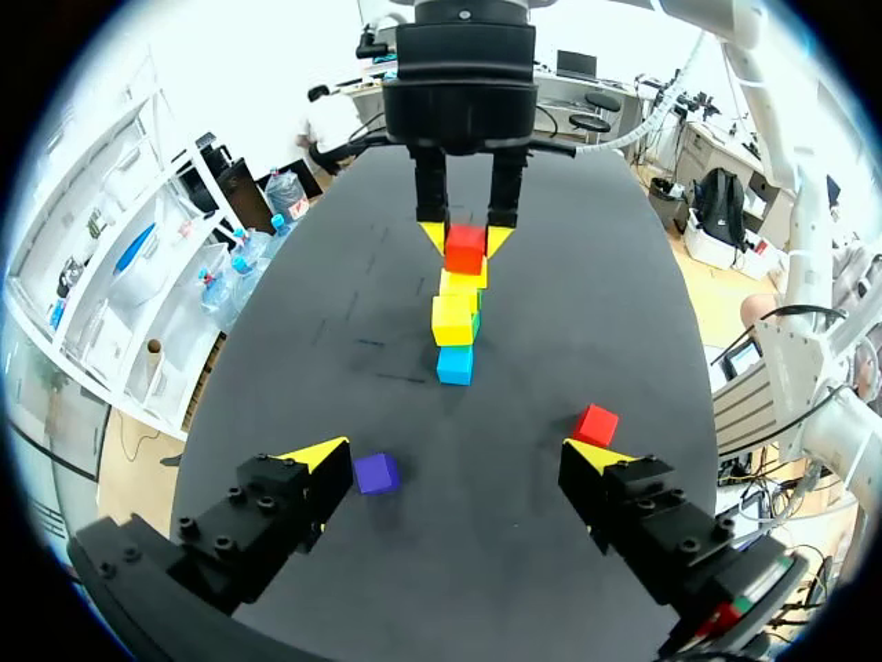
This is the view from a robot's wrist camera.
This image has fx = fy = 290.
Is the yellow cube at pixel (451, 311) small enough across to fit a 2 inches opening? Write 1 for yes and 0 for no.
1
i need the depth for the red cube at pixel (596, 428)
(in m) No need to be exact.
0.22
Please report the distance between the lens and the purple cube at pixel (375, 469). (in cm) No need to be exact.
22
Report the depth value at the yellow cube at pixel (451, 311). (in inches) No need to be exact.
9
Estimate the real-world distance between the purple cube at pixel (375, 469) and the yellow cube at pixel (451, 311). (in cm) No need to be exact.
15
